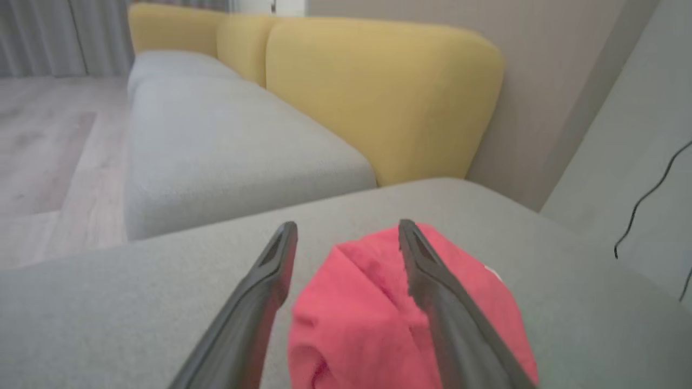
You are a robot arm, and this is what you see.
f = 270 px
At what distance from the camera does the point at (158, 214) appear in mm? 468
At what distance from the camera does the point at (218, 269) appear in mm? 284
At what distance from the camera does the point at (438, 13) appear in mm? 875
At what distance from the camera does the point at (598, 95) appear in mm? 679
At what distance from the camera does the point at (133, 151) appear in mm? 588
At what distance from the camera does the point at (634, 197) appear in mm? 716
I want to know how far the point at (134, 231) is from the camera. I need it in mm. 484
